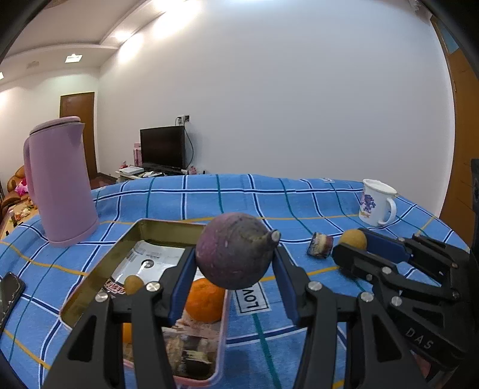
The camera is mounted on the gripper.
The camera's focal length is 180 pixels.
[INFO] the large purple fruit measured width: 1.7 inches
